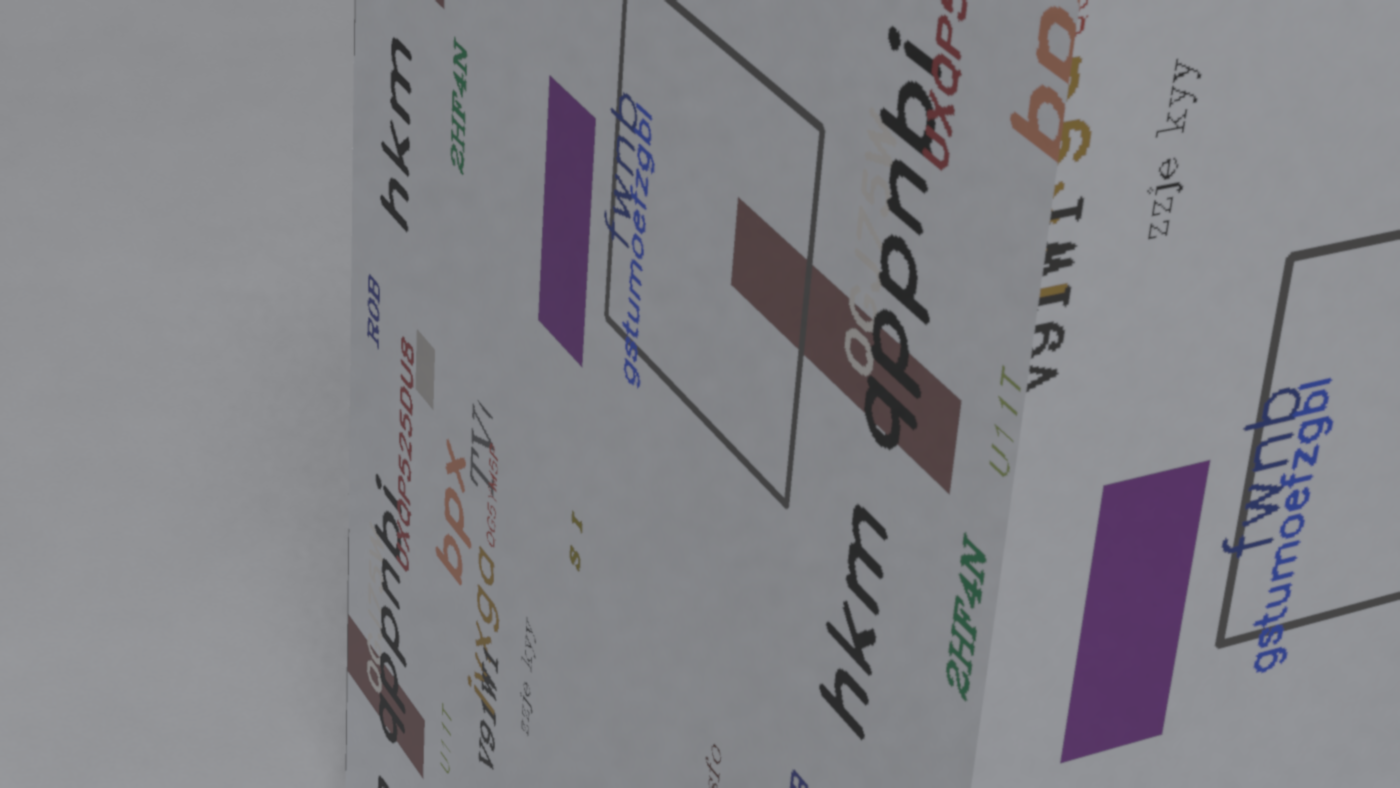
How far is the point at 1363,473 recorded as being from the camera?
1.003 ft

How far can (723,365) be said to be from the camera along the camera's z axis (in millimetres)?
331

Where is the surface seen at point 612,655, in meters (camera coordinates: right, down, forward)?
(-0.010, 0.031, 0.373)

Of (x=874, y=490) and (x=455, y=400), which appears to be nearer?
(x=874, y=490)

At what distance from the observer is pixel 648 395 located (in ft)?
1.147

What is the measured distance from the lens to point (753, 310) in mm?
323

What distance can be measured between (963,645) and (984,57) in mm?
58

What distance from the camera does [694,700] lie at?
354mm

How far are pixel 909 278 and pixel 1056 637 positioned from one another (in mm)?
37

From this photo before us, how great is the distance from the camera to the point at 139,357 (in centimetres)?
59.6

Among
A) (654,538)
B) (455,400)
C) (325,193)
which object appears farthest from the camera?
(325,193)

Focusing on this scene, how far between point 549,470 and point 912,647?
84 mm

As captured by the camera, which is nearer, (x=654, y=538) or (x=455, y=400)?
(x=654, y=538)

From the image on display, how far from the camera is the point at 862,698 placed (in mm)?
317

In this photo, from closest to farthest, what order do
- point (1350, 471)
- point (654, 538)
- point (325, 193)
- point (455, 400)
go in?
point (1350, 471) → point (654, 538) → point (455, 400) → point (325, 193)

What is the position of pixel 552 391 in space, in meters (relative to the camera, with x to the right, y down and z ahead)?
(-0.018, 0.000, 0.374)

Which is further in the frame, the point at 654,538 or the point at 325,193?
the point at 325,193

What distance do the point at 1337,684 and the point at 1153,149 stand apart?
0.075 metres

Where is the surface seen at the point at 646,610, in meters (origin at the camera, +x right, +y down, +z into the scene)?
(-0.006, 0.025, 0.361)

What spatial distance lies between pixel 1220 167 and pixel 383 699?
20.6 centimetres

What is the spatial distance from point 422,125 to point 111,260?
24.8 centimetres

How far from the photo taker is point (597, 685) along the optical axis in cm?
37.8

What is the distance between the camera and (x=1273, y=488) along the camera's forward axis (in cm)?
30.0
